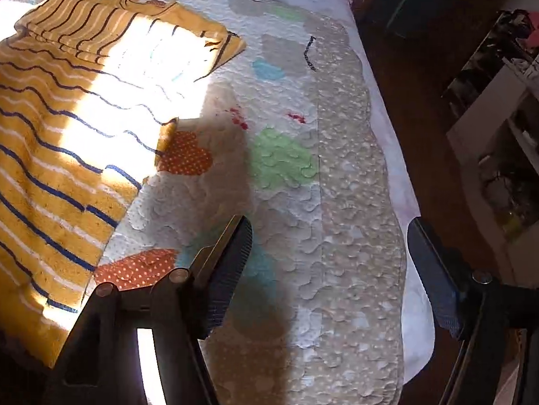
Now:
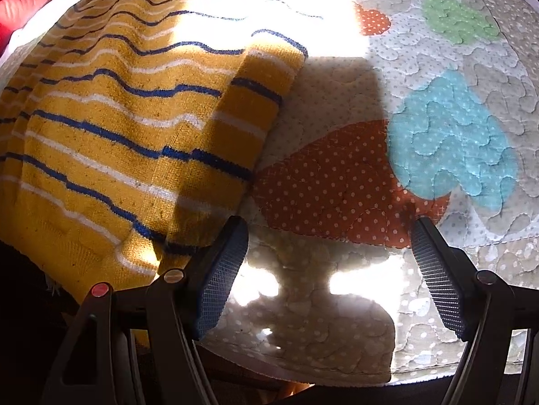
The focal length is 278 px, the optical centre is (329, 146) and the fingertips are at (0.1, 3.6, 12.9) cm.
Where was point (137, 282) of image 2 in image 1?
[31, 316]
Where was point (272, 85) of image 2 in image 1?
[111, 213]
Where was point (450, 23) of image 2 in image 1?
[269, 164]
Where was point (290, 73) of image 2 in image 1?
[125, 205]
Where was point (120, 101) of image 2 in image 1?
[23, 187]
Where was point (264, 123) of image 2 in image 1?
[103, 239]
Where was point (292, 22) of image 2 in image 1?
[138, 155]
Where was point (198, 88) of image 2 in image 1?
[70, 199]
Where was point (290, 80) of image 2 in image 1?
[124, 210]
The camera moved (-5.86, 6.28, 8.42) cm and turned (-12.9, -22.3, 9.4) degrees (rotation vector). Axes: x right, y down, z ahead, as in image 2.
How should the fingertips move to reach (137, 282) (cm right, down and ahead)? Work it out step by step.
In image 1: (31, 316)
Lens distortion: too large to triangulate
Depth by eye ~ 9.9 cm
Right of the camera ~ -9.3 cm
Down from the camera ~ 6.6 cm
Offset = (right, down, depth) - fingertips = (-9.3, 6.6, 9.9) - (0.1, 3.6, 12.9) = (-9.4, 3.0, -3.0) cm
If I closed now, would that point be between the fingertips? no
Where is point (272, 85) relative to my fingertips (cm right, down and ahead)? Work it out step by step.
In image 1: (111, 213)
Lens distortion: too large to triangulate
Depth by eye ~ 14.4 cm
Right of the camera ~ -3.1 cm
Down from the camera ~ -3.3 cm
Offset = (right, down, depth) - fingertips = (-3.1, -3.3, 14.4) - (0.1, 3.6, 12.9) = (-3.2, -6.9, 1.5) cm
If I closed now, would that point be between the fingertips? no
